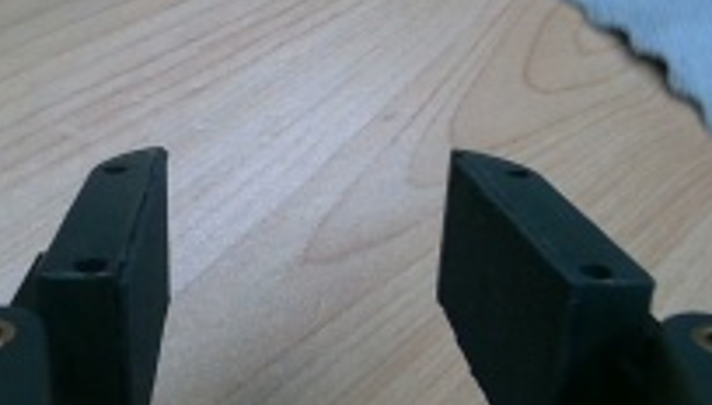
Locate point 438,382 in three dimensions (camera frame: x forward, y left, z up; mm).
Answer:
(145, -14, -33)

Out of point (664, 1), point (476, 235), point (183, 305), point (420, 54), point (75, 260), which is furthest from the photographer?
point (664, 1)

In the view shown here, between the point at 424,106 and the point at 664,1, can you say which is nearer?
the point at 424,106

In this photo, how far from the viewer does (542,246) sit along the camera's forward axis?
0.266 feet

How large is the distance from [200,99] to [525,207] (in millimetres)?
97

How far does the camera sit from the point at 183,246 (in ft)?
0.481

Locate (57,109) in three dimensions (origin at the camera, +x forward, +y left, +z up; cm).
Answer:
(15.7, 6.5, 2.0)

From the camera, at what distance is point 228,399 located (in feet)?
0.437

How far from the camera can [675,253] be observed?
174 millimetres

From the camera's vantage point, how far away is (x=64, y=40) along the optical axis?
0.167m

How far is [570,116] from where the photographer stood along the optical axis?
0.189 meters

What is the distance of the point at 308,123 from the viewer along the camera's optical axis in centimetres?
17.0

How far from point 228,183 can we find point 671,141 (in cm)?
10.7

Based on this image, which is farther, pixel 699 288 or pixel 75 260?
pixel 699 288

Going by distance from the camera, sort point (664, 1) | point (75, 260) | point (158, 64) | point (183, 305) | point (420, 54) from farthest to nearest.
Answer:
point (664, 1), point (420, 54), point (158, 64), point (183, 305), point (75, 260)

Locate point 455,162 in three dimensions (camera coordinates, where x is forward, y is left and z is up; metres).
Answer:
(0.100, -0.012, 0.005)

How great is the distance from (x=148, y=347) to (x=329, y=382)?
0.061m

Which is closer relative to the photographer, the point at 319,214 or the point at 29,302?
the point at 29,302

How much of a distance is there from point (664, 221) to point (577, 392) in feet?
0.361

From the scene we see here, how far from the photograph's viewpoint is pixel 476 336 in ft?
0.312

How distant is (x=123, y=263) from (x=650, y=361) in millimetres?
50

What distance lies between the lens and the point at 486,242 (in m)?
0.091

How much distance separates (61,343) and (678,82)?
177 millimetres
